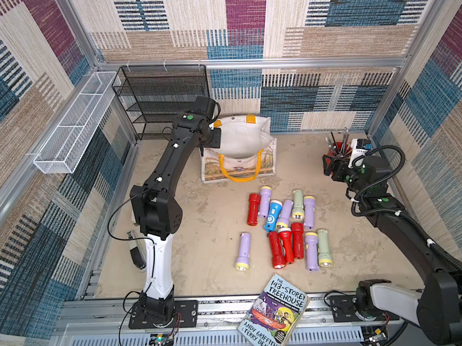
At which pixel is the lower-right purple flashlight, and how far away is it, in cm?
(312, 242), 86.2 cm
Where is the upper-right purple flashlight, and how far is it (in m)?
(309, 201), 0.953 m
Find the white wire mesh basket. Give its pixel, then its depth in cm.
(91, 103), 87.0 cm
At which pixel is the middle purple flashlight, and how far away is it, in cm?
(283, 221), 90.2 cm
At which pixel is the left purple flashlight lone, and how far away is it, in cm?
(245, 236), 87.8 cm
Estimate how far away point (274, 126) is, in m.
1.249
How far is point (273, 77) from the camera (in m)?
1.038
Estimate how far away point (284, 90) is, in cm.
109.1
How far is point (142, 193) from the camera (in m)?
0.510
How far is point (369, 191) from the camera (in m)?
0.638
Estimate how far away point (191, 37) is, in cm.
89.1
